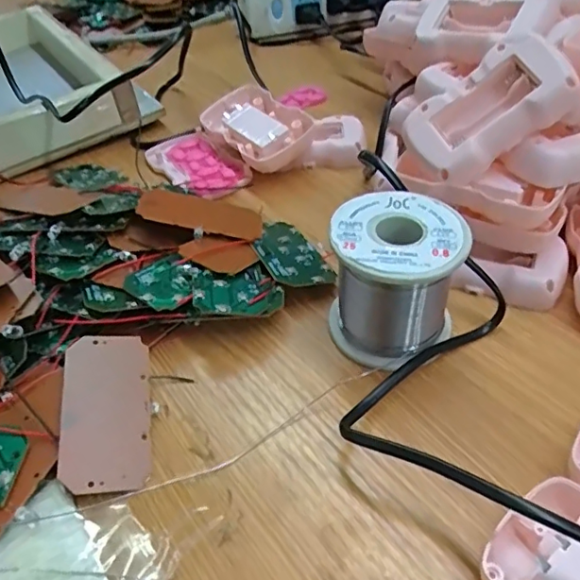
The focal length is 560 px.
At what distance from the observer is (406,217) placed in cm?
26.0

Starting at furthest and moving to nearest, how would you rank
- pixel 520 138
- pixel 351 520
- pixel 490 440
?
pixel 520 138 → pixel 490 440 → pixel 351 520

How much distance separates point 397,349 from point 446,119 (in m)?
0.131

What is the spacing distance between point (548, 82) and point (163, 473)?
0.852 feet

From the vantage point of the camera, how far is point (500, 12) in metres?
0.359

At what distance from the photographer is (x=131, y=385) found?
0.260m

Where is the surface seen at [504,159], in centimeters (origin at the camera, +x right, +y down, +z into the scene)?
(11.6, -7.0, 29.9)

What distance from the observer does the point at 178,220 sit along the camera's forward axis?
32.3 cm

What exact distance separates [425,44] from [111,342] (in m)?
0.280

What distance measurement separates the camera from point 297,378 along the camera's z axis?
27.2 cm

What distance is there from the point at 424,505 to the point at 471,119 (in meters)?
0.201

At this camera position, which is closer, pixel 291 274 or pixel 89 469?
pixel 89 469

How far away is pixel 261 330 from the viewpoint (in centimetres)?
30.3

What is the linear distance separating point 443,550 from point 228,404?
112 millimetres

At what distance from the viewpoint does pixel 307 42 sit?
60.0 centimetres

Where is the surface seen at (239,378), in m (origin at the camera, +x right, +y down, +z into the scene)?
(-0.025, 0.044, 0.278)

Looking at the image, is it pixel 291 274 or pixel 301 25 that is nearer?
pixel 291 274

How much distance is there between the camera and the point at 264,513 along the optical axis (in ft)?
0.739

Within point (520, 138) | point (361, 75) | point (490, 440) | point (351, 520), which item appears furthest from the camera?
point (361, 75)

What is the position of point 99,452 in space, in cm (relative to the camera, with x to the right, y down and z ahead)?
(-8.2, 6.9, 23.8)

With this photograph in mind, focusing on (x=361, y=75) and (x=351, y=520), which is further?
(x=361, y=75)

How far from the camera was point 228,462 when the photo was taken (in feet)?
0.796

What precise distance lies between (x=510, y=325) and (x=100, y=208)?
24.4cm
